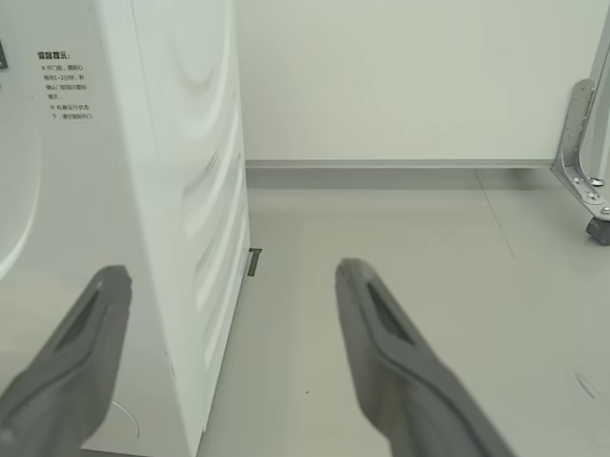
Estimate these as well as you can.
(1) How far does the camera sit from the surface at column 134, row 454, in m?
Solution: 0.562 m.
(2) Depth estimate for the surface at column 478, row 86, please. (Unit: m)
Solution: 0.981 m.
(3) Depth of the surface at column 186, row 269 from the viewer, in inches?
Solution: 19.6 in.
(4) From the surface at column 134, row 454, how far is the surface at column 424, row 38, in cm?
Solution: 78.9 cm.
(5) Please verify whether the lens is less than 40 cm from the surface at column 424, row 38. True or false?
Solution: False.
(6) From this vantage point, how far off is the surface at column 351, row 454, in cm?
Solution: 60.9 cm.
